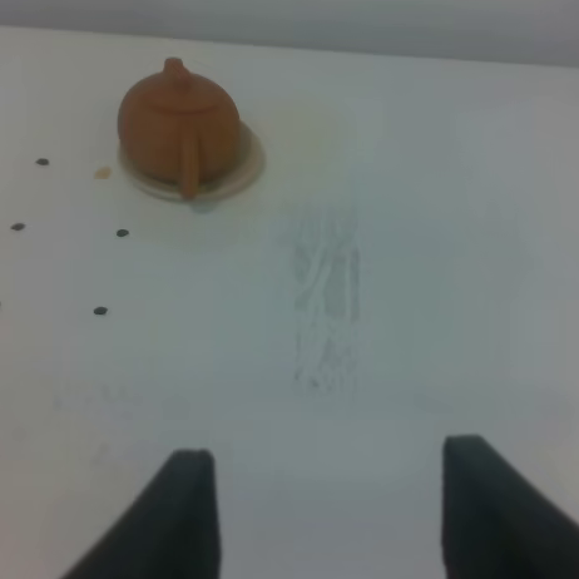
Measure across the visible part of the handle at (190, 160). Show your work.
True size: about 4.7 cm
Endpoints: (190, 129), (190, 198)
Apparent size = 198 - 129 = 69 px
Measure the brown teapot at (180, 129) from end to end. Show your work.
True size: about 8.8 cm
Endpoints: (142, 80), (217, 176)
Apparent size = sqrt((217 - 142)^2 + (176 - 80)^2) = 122 px
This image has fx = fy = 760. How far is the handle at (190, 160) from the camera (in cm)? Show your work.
Depth = focal length * true size / apparent size = 760 * 4.7 / 69 = 51.8 cm
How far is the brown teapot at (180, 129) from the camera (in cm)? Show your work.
Depth = focal length * true size / apparent size = 760 * 8.8 / 122 = 54.8 cm
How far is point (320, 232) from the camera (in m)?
0.533
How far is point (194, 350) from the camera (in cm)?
44.9
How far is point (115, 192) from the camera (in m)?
0.550
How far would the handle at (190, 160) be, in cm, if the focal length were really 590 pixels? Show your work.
Depth = focal length * true size / apparent size = 590 * 4.7 / 69 = 40.2 cm
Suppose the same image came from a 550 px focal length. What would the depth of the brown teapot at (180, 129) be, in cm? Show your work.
Depth = focal length * true size / apparent size = 550 * 8.8 / 122 = 39.7 cm
